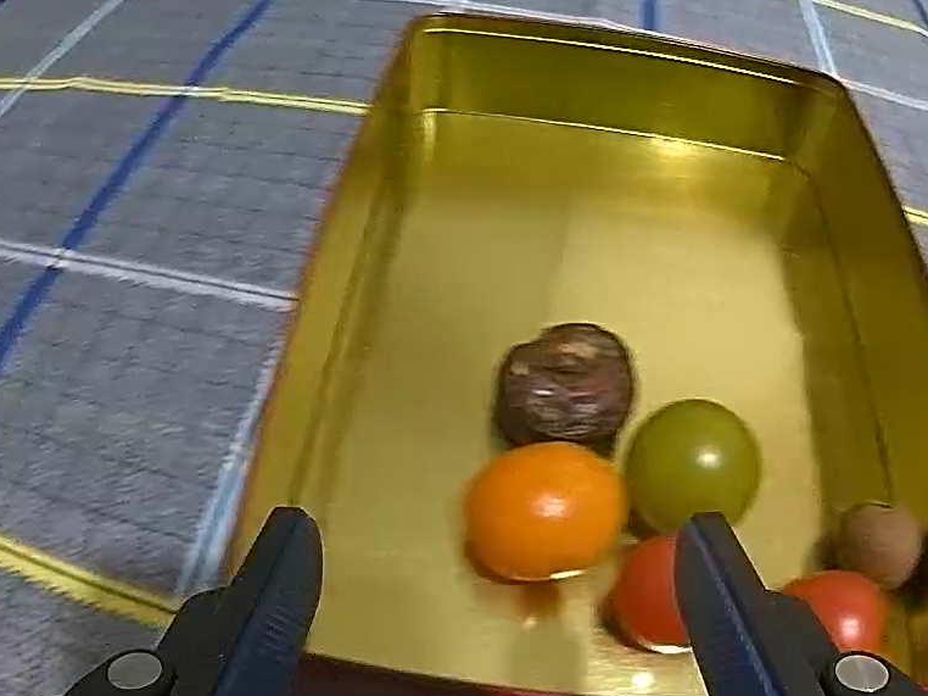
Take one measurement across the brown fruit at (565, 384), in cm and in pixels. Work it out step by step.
Real span ≈ 3.8 cm
Opposite edges: (497, 379), (635, 391)
Span in the image = √((635 - 497)² + (391 - 379)²) = 139 px
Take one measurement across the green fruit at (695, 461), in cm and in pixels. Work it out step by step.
Real span ≈ 3.4 cm
Opposite edges: (626, 474), (757, 451)
Span in the image = √((757 - 626)² + (474 - 451)²) = 133 px
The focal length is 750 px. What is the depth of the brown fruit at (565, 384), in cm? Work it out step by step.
Distance from the camera = focal length × real span / span in the image = 750 × 3.8 / 139 = 20.5 cm
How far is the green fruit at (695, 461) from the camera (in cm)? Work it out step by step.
Distance from the camera = focal length × real span / span in the image = 750 × 3.4 / 133 = 19.2 cm
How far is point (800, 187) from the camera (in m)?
0.293
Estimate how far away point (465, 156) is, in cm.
28.8
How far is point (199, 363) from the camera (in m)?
0.222
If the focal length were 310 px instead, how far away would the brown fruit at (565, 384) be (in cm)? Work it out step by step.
Distance from the camera = focal length × real span / span in the image = 310 × 3.8 / 139 = 8.5 cm
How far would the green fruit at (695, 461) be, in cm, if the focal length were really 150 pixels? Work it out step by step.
Distance from the camera = focal length × real span / span in the image = 150 × 3.4 / 133 = 3.8 cm
